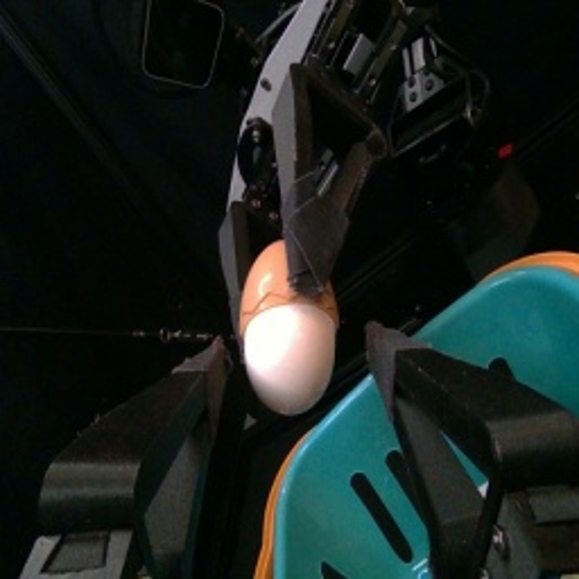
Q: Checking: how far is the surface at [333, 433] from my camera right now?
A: Roughly 30.1 cm
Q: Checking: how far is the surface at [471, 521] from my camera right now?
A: Roughly 10.0 cm
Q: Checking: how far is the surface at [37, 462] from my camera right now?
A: Roughly 40.7 cm
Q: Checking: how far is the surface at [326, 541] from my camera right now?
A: Roughly 29.3 cm
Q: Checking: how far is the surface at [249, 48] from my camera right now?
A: Roughly 23.3 cm
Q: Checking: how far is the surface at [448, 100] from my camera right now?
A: Roughly 37.8 cm
